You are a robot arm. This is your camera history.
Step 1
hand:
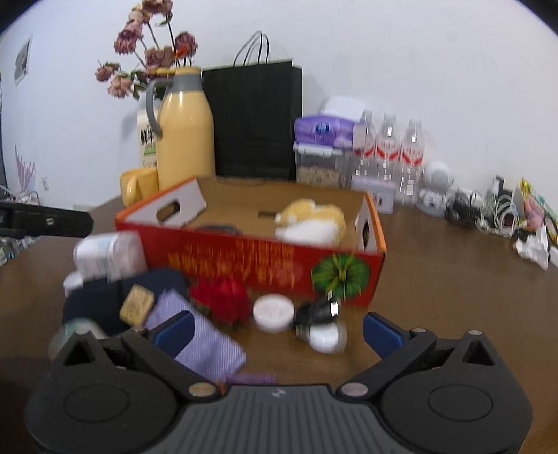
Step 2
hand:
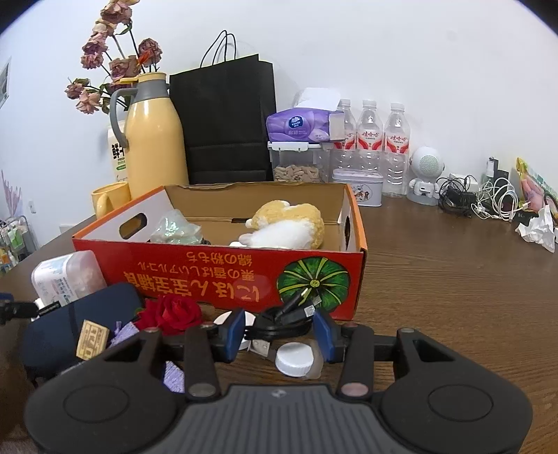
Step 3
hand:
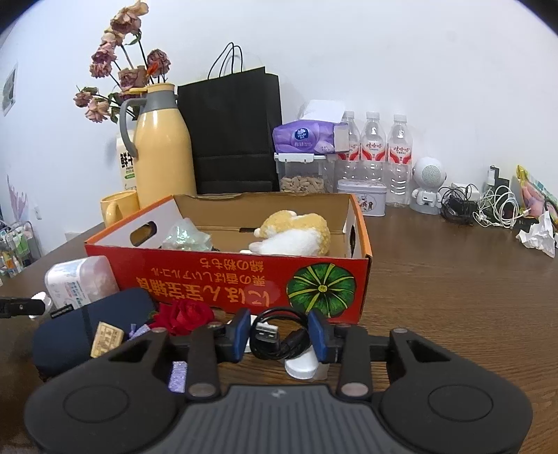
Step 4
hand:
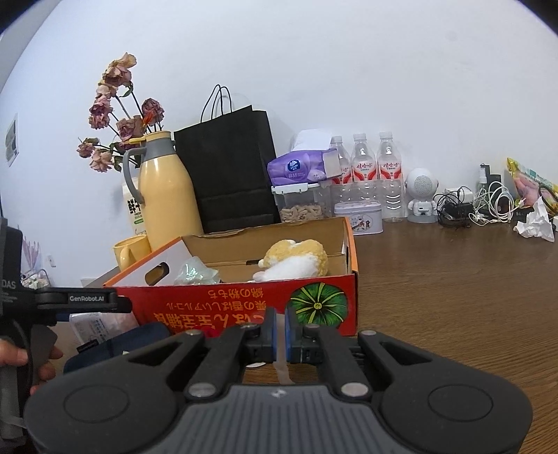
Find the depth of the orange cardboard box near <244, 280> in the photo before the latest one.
approximately 22.8 centimeters
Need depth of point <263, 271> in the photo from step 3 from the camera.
approximately 22.0 centimeters
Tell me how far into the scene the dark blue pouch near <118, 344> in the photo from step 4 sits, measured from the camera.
approximately 22.2 centimeters
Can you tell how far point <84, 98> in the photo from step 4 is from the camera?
approximately 76.1 centimeters
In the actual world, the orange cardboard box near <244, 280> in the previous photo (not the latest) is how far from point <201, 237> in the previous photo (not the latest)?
approximately 13.4 centimeters
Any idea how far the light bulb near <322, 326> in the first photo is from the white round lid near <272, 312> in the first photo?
approximately 5.2 centimeters
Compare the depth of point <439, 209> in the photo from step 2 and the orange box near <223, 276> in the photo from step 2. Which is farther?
point <439, 209> in the photo from step 2
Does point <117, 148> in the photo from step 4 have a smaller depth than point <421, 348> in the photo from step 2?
no
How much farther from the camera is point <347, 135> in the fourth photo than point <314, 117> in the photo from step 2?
16.6 centimeters
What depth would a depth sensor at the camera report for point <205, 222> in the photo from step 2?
approximately 44.7 centimeters
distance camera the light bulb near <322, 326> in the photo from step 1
approximately 22.8 centimeters
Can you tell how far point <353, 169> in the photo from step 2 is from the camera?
approximately 54.5 centimeters
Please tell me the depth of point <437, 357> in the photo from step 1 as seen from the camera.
approximately 7.6 centimeters
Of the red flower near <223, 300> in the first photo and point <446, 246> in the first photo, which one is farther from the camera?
point <446, 246> in the first photo
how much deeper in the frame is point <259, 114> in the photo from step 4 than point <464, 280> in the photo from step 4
approximately 27.8 centimeters
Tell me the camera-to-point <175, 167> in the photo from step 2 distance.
approximately 49.7 centimeters
